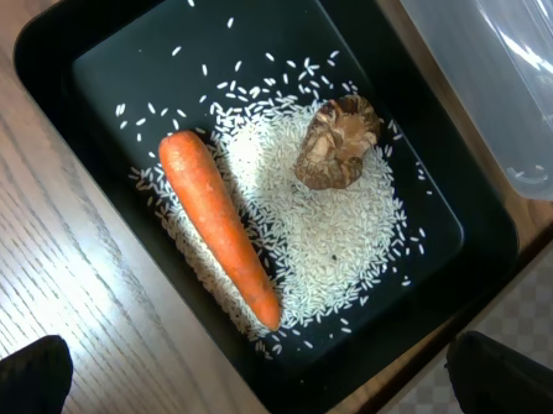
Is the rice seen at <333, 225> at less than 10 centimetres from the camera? Nope
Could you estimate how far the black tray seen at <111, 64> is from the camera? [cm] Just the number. 24.5
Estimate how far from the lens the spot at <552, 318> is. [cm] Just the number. 30.0
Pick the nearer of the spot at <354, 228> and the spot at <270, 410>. spot at <270, 410>
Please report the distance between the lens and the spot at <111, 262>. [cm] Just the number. 25.2
